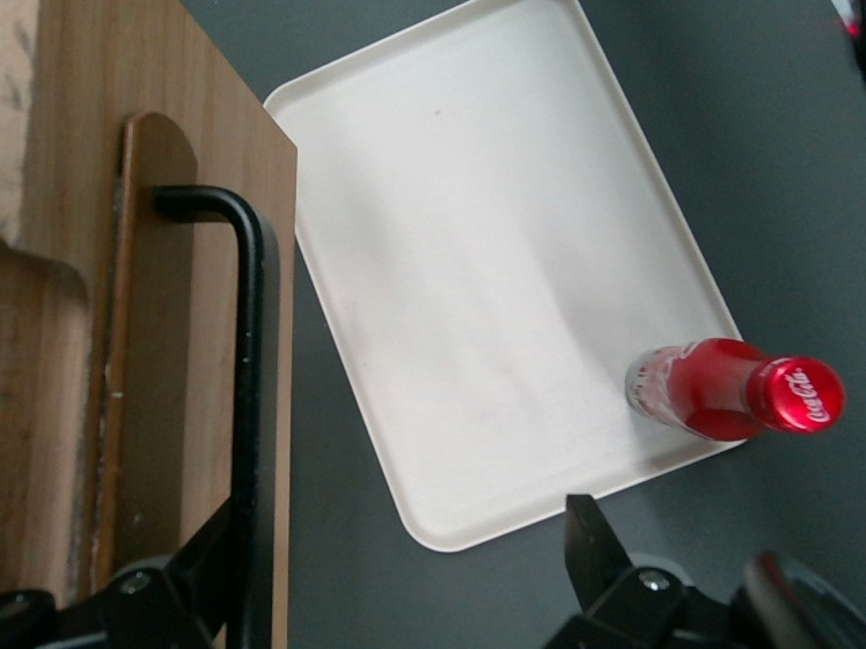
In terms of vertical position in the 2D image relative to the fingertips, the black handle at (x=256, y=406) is further up.
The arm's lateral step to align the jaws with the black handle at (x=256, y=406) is 3 centimeters left.
